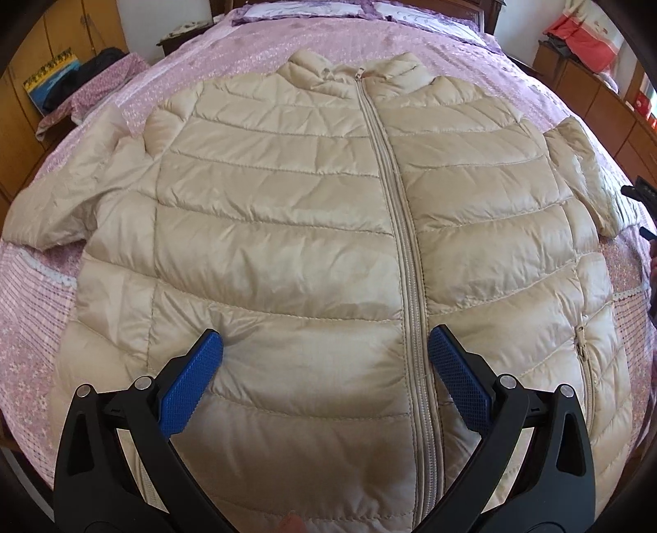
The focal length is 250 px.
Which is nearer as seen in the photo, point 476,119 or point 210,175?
point 210,175

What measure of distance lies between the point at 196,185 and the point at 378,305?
0.413 feet

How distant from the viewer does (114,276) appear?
10.8cm

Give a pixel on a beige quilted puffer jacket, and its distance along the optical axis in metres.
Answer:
(287, 229), 0.122 metres

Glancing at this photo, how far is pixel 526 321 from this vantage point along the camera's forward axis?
92mm

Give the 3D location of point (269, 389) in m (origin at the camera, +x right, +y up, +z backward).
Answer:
(-0.021, -0.049, -0.087)

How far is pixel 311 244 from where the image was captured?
119 mm

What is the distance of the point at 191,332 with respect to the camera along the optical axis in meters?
0.10

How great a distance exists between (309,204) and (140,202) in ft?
0.36

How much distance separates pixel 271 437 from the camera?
0.08 metres

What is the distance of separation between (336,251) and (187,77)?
48.9cm

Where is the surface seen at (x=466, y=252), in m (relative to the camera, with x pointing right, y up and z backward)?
(0.073, 0.005, -0.114)

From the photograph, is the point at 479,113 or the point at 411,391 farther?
the point at 479,113

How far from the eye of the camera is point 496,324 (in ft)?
0.31

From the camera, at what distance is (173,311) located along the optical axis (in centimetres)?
10.3

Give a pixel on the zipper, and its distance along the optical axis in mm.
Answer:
(404, 246), 123 mm

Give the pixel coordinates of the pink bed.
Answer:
(37, 311)

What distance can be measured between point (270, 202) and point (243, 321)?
0.07 m

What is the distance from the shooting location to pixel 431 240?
122mm

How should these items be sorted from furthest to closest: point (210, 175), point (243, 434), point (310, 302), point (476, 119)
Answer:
point (476, 119) > point (210, 175) > point (310, 302) > point (243, 434)
